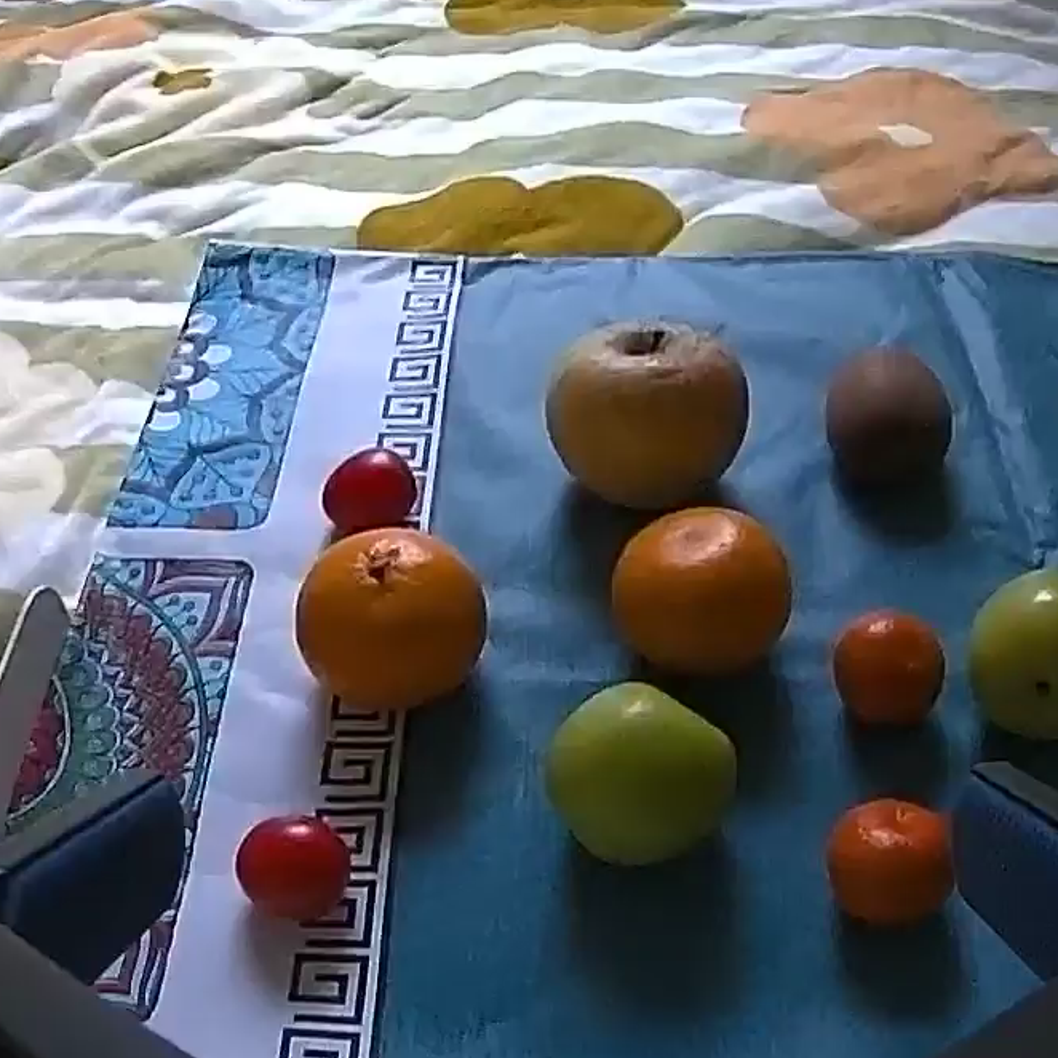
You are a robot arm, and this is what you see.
<question>Held up as a printed transparency and seen from its printed side, which side of the green apple at (635,767) would the cherry tomato at (288,868) be on, left or right?</question>
<answer>left</answer>
<question>With the photo rotated by two full turns, is the cherry tomato at (288,868) to the right or left of the green apple at (635,767)?</question>
<answer>left</answer>
